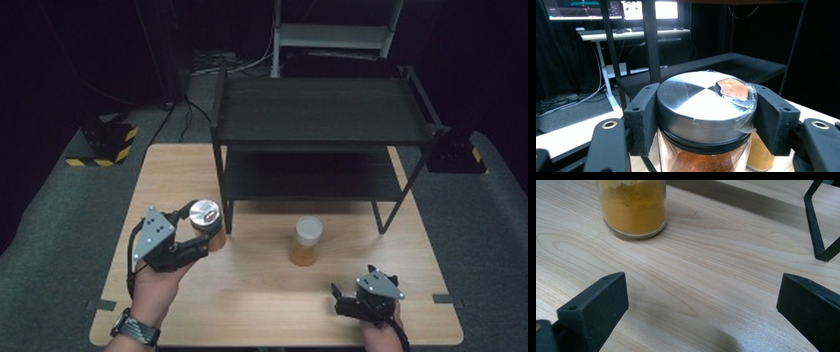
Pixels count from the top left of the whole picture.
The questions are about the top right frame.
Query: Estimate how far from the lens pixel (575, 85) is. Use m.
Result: Pixel (575, 85) sits about 1.85 m away.
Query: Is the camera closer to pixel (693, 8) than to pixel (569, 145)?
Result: No
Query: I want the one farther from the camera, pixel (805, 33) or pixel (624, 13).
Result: Pixel (624, 13) is further away.
